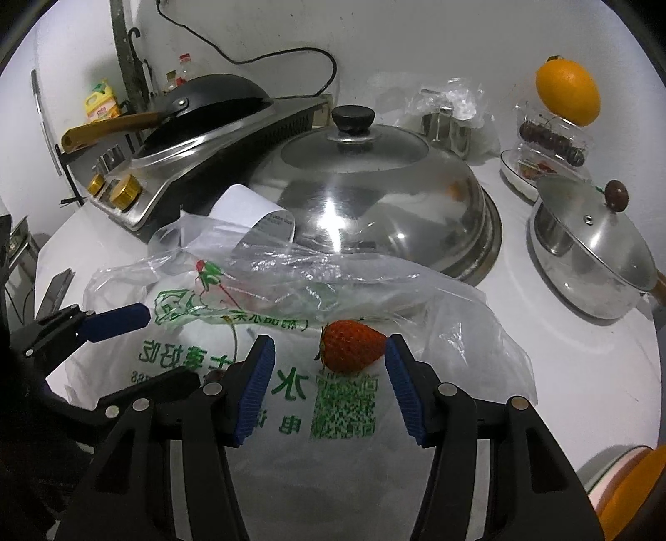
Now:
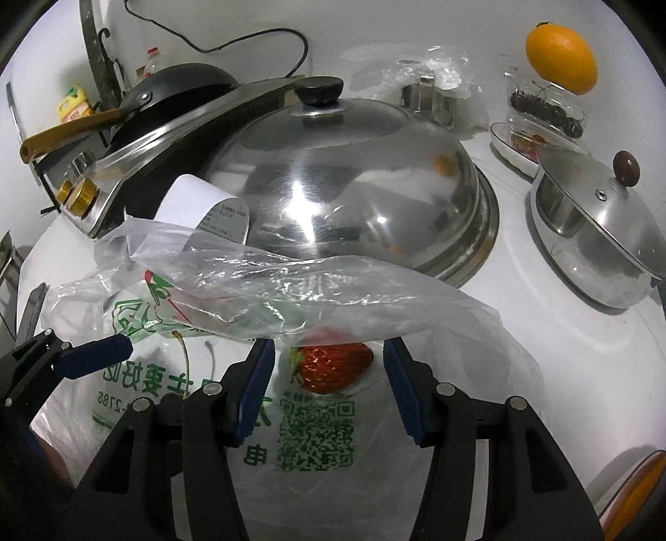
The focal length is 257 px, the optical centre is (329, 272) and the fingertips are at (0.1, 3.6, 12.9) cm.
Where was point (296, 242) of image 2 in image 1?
[328, 247]
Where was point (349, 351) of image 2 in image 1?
[370, 338]
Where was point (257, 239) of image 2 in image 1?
[299, 243]
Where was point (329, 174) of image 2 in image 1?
[357, 195]
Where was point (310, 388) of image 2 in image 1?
[336, 369]
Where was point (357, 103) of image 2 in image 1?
[384, 131]
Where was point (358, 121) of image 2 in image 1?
[385, 150]
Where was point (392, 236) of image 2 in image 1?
[409, 249]
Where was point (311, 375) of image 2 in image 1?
[337, 358]
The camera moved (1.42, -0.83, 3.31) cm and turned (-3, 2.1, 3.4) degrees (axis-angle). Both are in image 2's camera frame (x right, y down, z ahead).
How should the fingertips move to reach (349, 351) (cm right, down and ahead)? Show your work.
Match in image 1: (370, 338)
Lens distortion: small
Corrected for the turn = (370, 338) rotated by (3, -2.1, -3.4) degrees = (363, 321)
Shift in y = 321 − 351 = -30 px
Pixels from centre = 321 − 272 = 49 px
Depth = (focal length × move down − pixels from centre × move ahead) / shift = (257 × (-0.83) − 49 × 3.31) / (-30) = (-213.31 − 162.19) / (-30) = -375.5 / (-30) = 12.5 cm
Right of the camera ≈ 1.1 cm
Down from the camera ≈ 4.0 cm
Offset = (right, down, depth) − fingertips = (1.1, 4.0, 12.5) − (0.1, 3.6, 12.9) = (1.0, 0.4, -0.4) cm
Between the fingers? yes
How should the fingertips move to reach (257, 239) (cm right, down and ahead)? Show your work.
Match in image 1: (299, 243)
Lens distortion: too large to triangulate
Estimated depth ≈ 14.7 cm
Right of the camera = (x − centre x) × depth / focal length = (257 − 329) × 14.7 / 257 = -4.1 cm
Down from the camera = (y − centre y) × depth / focal length = (239 − 272) × 14.7 / 257 = -1.9 cm
Offset = (right, down, depth) − fingertips = (-4.1, -1.9, 14.7) − (0.1, 3.6, 12.9) = (-4.2, -5.5, 1.8) cm
Between the fingers? no
